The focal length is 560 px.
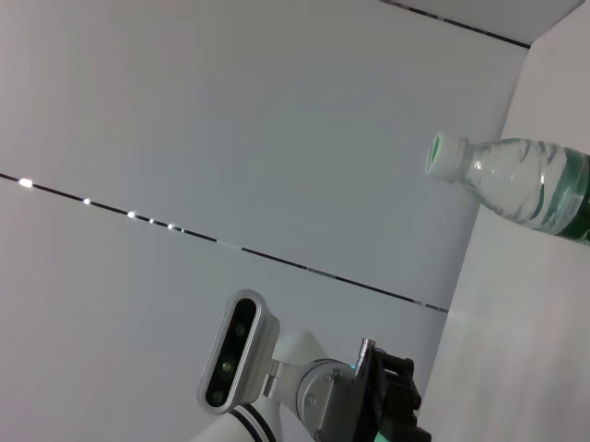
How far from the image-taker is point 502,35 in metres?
0.804

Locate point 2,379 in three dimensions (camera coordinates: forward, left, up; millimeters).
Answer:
(809, 429, -227)

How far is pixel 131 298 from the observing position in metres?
0.813

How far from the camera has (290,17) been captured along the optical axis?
0.805 m

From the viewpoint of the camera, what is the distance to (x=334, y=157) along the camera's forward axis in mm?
816

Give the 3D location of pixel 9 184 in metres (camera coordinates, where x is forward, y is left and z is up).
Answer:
(0.803, 0.415, 0.054)

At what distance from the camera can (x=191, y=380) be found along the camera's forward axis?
81.6cm

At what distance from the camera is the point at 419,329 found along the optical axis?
2.716ft

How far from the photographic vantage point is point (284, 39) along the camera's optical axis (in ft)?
2.645

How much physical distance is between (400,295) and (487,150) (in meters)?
0.473

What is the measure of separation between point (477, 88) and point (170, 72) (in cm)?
44.4

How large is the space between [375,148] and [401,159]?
41 mm

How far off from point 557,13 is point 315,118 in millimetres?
338

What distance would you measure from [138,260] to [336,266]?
0.942ft

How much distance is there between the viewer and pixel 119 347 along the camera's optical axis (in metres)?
0.813

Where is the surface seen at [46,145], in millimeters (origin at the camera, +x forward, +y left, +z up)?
(805, 364, 109)

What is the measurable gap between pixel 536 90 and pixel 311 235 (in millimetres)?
358

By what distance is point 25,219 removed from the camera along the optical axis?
2.645 feet
